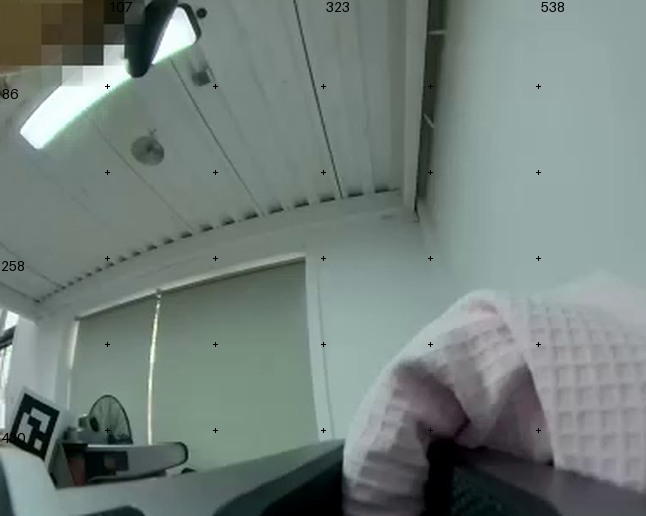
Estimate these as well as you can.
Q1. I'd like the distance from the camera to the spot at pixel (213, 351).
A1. about 2.13 m

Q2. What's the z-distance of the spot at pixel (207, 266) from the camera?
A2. about 2.46 m

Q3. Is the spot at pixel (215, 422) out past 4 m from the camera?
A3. no

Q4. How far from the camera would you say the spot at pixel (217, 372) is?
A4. about 2.03 m

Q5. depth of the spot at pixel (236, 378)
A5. about 1.95 m

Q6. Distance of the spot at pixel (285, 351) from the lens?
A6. about 1.95 m

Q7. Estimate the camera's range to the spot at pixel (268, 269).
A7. about 2.40 m

